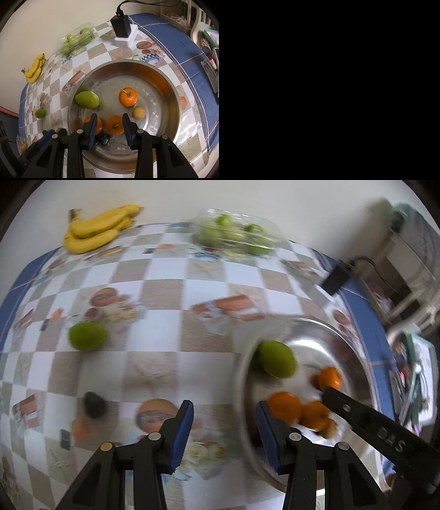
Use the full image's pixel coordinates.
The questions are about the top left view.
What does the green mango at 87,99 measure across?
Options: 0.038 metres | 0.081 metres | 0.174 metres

0.038 metres

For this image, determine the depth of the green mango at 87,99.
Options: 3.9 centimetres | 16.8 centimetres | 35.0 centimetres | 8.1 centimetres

16.8 centimetres

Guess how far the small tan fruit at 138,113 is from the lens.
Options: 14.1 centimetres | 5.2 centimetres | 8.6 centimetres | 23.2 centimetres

14.1 centimetres

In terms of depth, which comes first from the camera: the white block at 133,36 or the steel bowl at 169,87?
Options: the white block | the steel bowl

the steel bowl

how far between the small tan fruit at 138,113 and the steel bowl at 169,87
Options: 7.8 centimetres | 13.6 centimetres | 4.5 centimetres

7.8 centimetres

